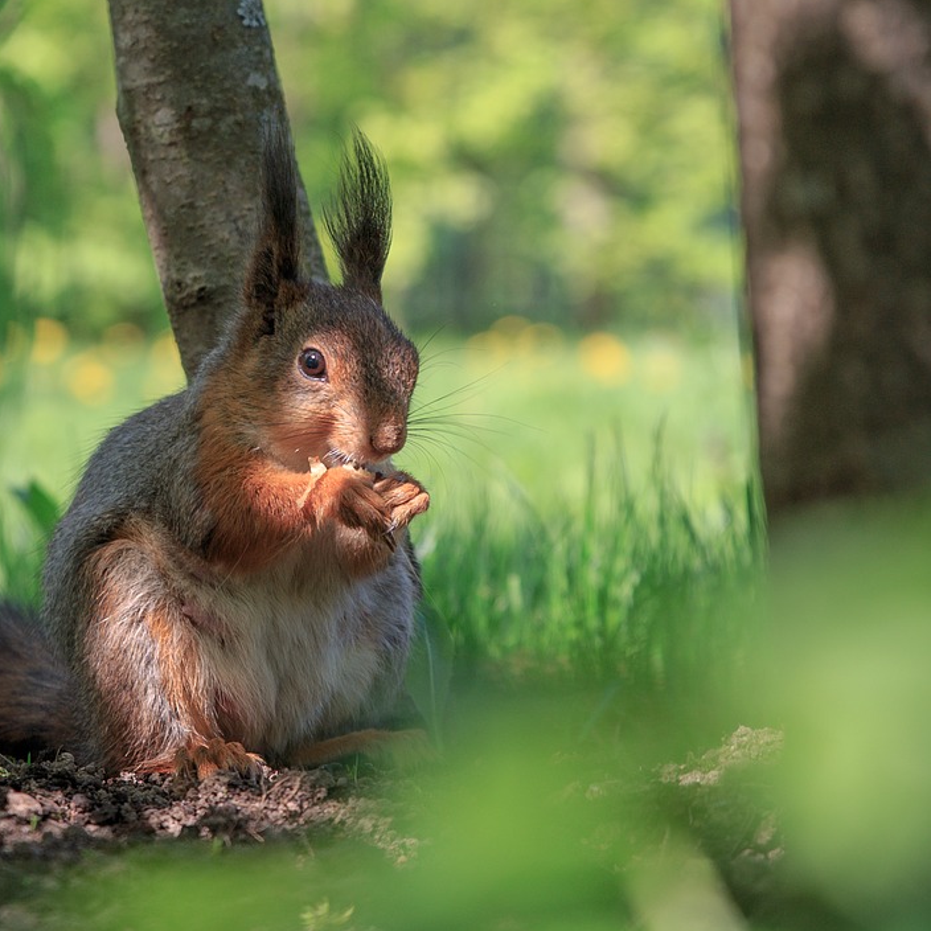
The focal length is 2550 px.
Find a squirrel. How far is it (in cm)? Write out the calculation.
Location: (228, 533)
Endpoints: (101, 762), (385, 168)
Span in the image = sqrt((385 - 101)^2 + (762 - 168)^2) = 658 px
Physical span: about 21.5 cm
Depth = focal length * physical span / span in the image = 2550 * 21.5 / 658 = 83.3 cm
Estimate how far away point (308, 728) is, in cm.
83.9
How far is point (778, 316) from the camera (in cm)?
55.0
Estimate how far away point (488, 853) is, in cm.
43.9
